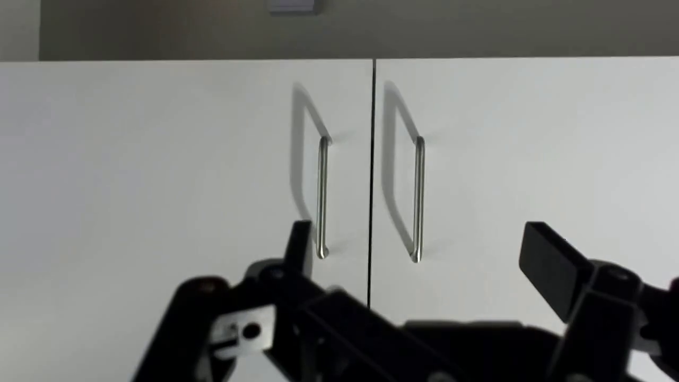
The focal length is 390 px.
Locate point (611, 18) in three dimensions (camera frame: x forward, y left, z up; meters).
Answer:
(0.679, -0.470, 0.304)

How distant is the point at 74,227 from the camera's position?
1.232 ft

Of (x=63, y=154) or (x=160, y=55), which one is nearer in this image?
(x=63, y=154)

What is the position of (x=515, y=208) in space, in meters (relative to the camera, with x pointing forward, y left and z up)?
(0.348, -0.156, -0.014)

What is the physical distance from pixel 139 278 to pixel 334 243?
0.189 meters

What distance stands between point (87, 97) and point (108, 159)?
0.213 ft

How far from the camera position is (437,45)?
2.295ft

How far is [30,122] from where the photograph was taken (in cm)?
38.4

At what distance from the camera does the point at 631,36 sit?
675 mm

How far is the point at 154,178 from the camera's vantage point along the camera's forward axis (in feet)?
1.218

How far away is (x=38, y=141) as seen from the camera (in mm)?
382

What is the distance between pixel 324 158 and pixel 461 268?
0.158 m

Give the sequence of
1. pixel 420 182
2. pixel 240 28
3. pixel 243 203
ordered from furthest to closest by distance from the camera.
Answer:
pixel 240 28
pixel 243 203
pixel 420 182

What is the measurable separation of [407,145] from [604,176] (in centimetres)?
17.4

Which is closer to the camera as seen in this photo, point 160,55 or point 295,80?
point 295,80

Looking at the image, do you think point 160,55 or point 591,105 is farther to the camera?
point 160,55

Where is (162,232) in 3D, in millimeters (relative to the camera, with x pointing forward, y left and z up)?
(370, 170, -37)

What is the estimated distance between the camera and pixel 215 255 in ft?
1.204

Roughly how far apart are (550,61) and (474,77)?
6.7 centimetres

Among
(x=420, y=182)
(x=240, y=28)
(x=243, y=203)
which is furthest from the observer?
(x=240, y=28)

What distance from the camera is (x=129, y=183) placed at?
373mm

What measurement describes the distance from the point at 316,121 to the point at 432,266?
6.67 inches

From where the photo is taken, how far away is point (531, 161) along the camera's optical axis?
0.348 metres
